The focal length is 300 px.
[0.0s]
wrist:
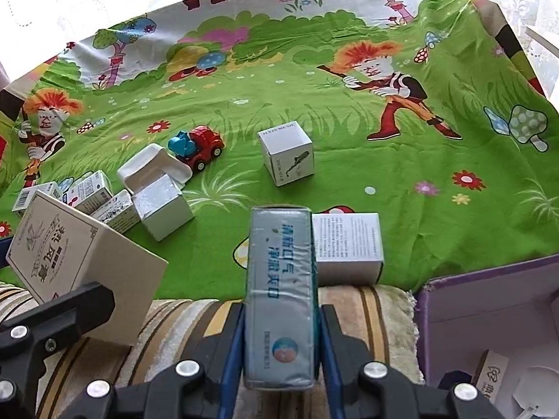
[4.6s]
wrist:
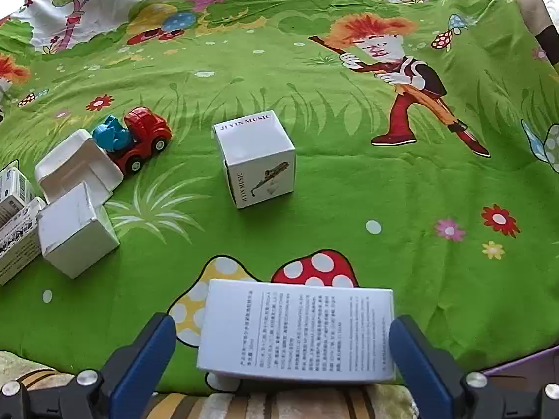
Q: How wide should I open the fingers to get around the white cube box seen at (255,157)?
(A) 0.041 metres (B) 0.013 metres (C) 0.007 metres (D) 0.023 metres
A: (A)
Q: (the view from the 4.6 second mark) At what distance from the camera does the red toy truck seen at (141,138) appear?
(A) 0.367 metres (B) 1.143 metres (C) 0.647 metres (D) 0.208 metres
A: (D)
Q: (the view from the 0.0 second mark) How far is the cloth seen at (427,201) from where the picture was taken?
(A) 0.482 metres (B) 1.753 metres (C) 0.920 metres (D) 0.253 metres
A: (D)
